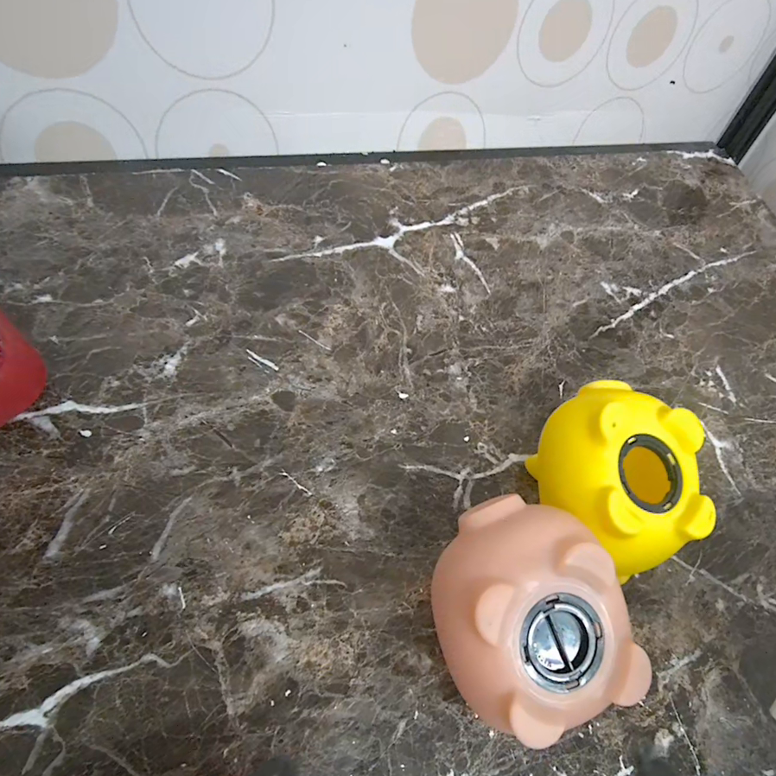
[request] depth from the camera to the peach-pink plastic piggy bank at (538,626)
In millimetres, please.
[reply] 284
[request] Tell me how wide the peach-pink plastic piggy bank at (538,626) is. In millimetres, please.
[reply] 95
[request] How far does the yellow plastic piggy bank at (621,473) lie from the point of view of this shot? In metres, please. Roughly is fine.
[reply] 0.34
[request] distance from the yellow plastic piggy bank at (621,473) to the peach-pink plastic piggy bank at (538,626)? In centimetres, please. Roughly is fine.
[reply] 11
